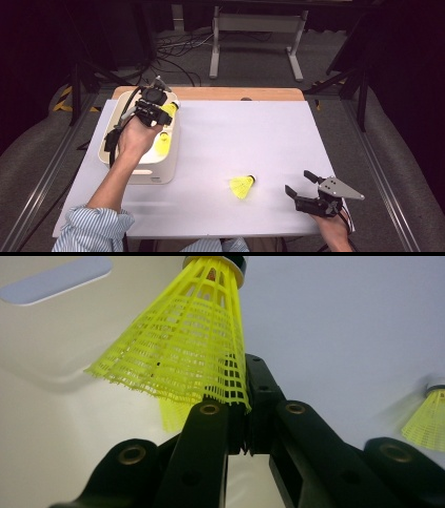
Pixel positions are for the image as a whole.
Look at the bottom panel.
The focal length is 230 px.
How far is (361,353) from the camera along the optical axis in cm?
28.4

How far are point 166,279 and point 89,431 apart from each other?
0.200 m

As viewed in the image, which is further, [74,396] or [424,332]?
[424,332]

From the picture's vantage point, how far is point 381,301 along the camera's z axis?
11.67 inches

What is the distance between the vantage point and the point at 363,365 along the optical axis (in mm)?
282

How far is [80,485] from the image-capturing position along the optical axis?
0.796 feet

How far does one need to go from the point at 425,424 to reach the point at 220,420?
300 millimetres

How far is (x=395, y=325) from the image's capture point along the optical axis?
11.49 inches

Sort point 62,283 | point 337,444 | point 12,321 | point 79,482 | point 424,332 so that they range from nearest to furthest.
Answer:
point 337,444
point 62,283
point 79,482
point 12,321
point 424,332

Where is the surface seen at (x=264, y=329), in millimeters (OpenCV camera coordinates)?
(53, -65, 284)

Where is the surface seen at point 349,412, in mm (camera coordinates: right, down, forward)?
(152, 37, 273)

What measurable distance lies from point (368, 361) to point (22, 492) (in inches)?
16.49

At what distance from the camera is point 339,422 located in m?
0.270

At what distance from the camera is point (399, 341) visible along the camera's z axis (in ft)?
0.947

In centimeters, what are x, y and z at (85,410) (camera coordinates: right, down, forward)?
(-15.2, 3.2, 25.3)

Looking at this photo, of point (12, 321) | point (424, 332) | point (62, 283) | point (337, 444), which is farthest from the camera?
point (424, 332)

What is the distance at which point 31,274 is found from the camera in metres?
0.285

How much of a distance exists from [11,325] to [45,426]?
0.409ft

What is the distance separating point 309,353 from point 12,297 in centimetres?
29.0

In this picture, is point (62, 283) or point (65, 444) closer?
point (62, 283)

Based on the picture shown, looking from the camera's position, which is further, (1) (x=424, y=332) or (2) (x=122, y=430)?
(1) (x=424, y=332)

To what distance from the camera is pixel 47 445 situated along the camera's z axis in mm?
246

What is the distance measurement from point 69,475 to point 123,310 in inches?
7.61
